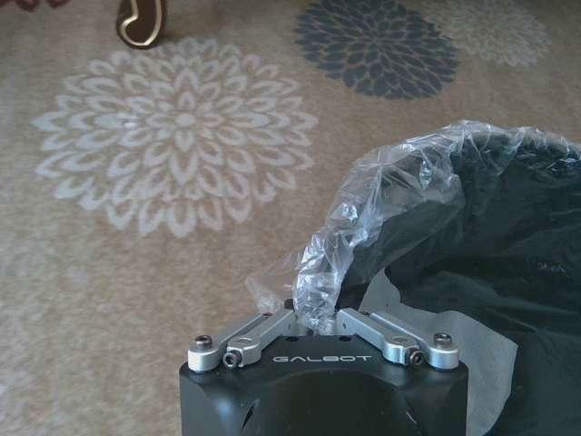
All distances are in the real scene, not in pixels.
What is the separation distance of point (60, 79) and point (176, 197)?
0.32 meters

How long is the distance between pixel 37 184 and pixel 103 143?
0.360 feet

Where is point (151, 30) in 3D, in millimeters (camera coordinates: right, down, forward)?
(-258, -352, 650)

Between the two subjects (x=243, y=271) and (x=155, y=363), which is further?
(x=243, y=271)

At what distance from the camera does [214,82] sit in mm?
656

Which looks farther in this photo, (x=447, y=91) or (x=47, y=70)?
(x=447, y=91)

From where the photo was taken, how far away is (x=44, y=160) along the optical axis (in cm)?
52.5

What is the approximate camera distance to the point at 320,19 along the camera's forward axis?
2.635 feet

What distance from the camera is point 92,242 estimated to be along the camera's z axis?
1.552 ft

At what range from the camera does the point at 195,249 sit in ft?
1.61

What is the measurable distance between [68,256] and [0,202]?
13.1 cm

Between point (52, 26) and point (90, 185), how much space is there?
0.38 meters

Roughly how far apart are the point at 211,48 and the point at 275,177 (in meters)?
0.33

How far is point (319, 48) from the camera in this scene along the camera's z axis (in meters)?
0.75

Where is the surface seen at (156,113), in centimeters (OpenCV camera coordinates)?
(-22.8, -18.4, 60.0)

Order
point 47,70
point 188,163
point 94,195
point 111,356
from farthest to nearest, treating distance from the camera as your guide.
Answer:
1. point 47,70
2. point 188,163
3. point 94,195
4. point 111,356

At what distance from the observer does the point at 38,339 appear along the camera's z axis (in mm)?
408

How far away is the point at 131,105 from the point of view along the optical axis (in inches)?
23.64

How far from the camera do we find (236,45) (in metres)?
0.72

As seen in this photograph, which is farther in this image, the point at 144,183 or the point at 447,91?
the point at 447,91

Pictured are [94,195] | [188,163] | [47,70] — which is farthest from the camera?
[47,70]

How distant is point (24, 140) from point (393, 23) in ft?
2.60

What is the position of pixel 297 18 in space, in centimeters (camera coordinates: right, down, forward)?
(1.2, -45.5, 79.3)
